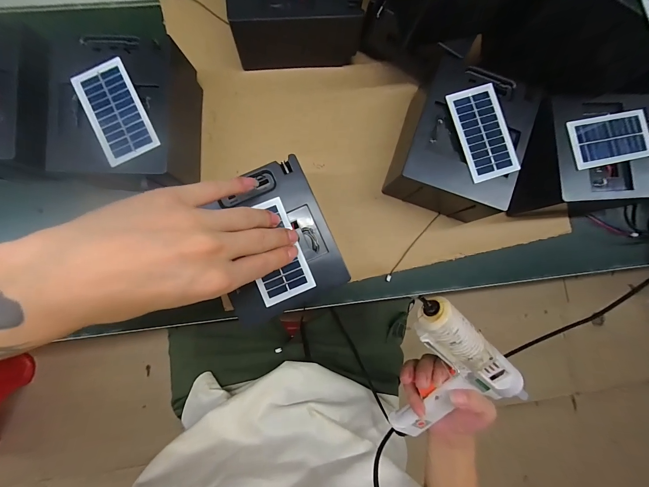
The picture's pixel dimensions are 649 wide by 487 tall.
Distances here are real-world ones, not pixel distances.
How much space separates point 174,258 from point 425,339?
0.245 m

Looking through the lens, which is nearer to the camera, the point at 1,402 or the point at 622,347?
the point at 1,402

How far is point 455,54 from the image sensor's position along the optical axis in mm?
296

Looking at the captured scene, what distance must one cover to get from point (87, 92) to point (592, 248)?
61.8 cm

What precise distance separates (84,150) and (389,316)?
1.586 ft

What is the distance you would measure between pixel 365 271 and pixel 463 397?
178 millimetres

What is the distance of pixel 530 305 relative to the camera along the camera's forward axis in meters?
1.176

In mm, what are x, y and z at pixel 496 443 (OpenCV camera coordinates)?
(820, 956, 1359)

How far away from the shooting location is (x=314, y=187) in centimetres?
35.2

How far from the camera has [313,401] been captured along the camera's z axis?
1.442 ft

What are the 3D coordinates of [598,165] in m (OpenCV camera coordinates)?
(0.287, -0.081, 0.298)

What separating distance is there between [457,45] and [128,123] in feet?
1.115

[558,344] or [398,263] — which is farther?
[558,344]

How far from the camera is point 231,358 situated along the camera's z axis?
21.08 inches

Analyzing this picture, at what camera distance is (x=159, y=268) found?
0.169 metres

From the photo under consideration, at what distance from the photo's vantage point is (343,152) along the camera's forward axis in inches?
14.06

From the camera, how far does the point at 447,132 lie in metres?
0.295

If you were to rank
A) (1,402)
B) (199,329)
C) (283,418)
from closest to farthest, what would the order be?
(283,418) < (199,329) < (1,402)

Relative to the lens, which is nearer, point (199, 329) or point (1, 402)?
point (199, 329)

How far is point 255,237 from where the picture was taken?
0.715ft

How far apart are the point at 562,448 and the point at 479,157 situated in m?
1.522

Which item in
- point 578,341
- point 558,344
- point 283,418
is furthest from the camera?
point 578,341

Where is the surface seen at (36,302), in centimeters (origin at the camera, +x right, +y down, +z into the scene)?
(-14.6, 3.0, 14.4)
